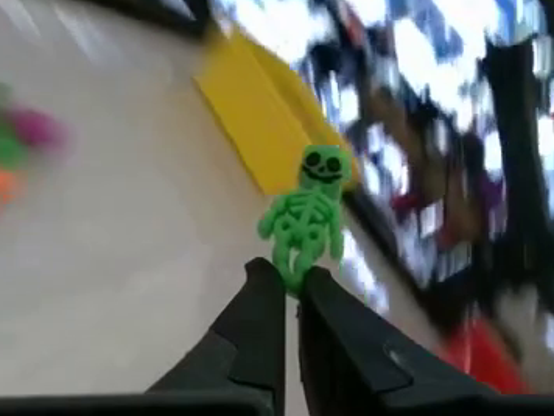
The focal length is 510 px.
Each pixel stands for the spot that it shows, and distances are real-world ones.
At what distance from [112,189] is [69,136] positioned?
0.035 m

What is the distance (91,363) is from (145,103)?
205 millimetres

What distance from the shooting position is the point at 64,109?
0.866ft

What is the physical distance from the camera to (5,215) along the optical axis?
0.196 metres

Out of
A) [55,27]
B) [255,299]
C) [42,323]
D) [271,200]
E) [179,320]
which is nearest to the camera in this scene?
[255,299]

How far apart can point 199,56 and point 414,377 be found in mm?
472

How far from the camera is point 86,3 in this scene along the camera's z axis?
360 millimetres

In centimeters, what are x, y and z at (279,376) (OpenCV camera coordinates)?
(0.0, 2.2, 6.5)

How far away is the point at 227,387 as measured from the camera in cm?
6.0

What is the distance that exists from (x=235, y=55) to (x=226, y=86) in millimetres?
26

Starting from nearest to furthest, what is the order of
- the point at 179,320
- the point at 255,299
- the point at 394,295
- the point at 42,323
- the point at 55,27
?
the point at 255,299 < the point at 42,323 < the point at 179,320 < the point at 55,27 < the point at 394,295

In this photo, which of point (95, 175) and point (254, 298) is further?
point (95, 175)

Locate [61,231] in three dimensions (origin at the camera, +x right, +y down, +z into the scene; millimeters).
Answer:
(-94, 10, 214)

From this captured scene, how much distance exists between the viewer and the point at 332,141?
1.597ft

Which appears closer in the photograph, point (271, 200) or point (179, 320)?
point (179, 320)

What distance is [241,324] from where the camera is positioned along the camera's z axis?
7.8 cm

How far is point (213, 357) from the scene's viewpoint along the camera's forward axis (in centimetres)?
6.7

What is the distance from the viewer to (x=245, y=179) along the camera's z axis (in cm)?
40.4

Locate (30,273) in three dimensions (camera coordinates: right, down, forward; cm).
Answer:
(-9.7, 2.6, 19.2)

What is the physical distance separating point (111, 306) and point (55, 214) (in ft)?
0.157

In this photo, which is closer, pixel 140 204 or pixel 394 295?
pixel 140 204

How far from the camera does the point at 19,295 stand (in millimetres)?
183

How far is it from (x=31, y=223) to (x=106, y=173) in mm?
66
